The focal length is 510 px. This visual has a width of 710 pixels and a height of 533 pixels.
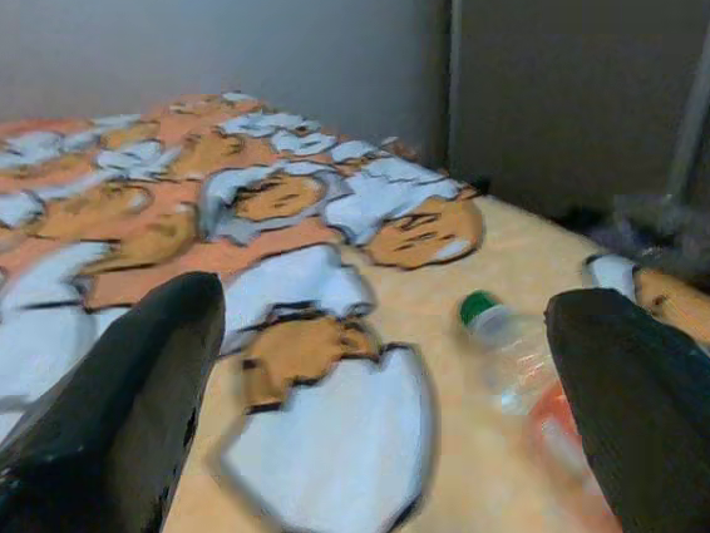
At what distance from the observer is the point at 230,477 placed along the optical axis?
0.254 meters

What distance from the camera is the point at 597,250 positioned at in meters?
0.420

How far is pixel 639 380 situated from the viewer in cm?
7.2

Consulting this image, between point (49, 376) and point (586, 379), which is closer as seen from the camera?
point (586, 379)

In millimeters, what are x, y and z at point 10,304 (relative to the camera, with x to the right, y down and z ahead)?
(-277, 30, 405)

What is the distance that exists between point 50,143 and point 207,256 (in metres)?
0.581

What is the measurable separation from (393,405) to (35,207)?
1.770 ft

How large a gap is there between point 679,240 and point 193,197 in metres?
0.879

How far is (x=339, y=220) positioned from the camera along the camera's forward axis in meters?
0.485

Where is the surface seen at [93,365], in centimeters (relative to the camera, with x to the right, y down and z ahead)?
(-3.4, 1.3, 6.6)

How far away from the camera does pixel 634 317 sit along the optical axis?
0.082 metres

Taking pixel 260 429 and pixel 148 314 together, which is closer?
pixel 148 314

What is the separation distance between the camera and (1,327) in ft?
1.233

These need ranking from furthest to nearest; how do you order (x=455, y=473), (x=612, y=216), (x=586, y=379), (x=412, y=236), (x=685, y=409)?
(x=612, y=216) → (x=412, y=236) → (x=455, y=473) → (x=586, y=379) → (x=685, y=409)

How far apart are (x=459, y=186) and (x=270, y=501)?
39.9 centimetres

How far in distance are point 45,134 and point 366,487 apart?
2.960ft

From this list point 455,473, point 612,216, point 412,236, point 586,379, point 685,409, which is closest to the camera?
point 685,409

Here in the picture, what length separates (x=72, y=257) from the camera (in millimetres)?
465

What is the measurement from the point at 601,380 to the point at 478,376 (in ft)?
0.722

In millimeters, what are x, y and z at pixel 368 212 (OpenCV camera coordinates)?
(13, -52, 495)

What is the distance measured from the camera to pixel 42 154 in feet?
2.607

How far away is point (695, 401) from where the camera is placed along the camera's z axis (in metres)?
0.064
